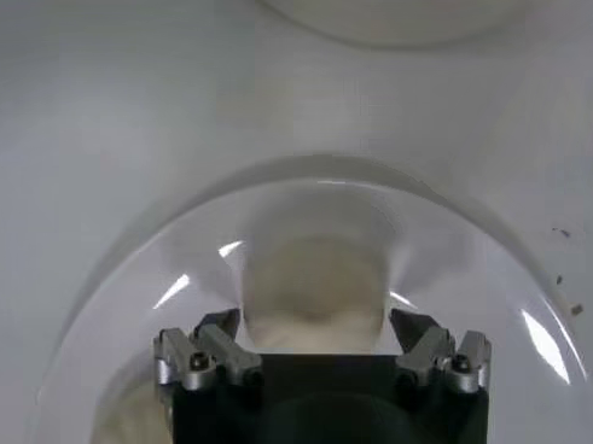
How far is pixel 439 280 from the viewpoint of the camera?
24.0cm

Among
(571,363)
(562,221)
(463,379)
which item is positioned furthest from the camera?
(562,221)

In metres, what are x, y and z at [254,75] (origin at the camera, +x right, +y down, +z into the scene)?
(-0.028, -0.098, 0.265)

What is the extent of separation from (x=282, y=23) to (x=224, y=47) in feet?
0.14

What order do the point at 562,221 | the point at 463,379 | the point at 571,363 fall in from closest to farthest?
1. the point at 463,379
2. the point at 571,363
3. the point at 562,221

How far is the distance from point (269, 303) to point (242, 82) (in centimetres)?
14.7

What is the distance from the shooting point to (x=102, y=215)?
250mm

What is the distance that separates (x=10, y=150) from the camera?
0.25m

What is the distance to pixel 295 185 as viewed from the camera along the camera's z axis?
23.3 centimetres

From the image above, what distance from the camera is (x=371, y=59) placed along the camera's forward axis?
268mm

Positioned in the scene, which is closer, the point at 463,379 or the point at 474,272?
the point at 463,379

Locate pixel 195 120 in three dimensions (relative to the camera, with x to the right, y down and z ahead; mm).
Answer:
(-67, -67, 260)

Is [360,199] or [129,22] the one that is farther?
[129,22]

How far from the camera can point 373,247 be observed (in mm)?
240

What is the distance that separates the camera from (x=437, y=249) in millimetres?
237

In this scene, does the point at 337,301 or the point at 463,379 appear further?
the point at 337,301

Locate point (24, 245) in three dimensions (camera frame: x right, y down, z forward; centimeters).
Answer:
(-17.0, 1.5, 24.6)

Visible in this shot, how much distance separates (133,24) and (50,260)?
16.5 centimetres

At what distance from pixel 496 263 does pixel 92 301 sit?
0.24 meters

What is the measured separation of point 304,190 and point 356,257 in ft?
0.17

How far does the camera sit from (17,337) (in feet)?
0.78

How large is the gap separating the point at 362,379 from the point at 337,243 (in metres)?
0.10

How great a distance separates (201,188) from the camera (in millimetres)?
254
